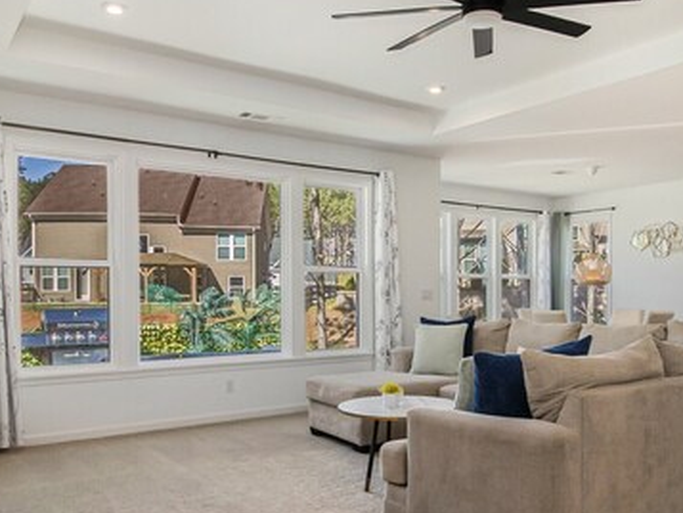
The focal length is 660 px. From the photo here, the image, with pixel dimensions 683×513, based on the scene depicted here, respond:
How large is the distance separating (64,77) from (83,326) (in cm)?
197

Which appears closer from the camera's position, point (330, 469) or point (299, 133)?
point (330, 469)

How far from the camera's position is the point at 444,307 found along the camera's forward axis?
348 inches

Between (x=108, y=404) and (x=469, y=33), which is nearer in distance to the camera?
(x=469, y=33)

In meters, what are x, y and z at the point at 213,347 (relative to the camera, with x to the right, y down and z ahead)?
(-1.20, 0.87, 6.25)

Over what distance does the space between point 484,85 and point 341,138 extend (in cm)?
164

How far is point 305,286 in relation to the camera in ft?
21.9

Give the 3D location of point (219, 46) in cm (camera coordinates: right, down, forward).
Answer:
(-84, -143, 474)

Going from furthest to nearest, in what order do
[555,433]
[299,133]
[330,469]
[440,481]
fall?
1. [299,133]
2. [330,469]
3. [440,481]
4. [555,433]

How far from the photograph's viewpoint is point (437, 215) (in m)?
7.53

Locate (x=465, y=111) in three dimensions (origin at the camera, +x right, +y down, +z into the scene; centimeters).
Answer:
(114, -130, 611)

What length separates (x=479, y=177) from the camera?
8550 millimetres

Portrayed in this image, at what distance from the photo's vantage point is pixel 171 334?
6.02 meters

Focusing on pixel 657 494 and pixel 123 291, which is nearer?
pixel 657 494

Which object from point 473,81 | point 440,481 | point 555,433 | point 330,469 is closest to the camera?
point 555,433

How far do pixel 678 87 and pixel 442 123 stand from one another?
2191mm

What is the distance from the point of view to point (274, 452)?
4.76 metres

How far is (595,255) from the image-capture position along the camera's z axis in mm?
9403

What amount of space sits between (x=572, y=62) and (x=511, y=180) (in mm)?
3968

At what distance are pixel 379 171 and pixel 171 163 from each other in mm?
2206

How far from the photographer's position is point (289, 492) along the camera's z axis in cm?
380

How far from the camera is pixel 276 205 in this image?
666 cm

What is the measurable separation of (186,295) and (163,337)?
45 centimetres
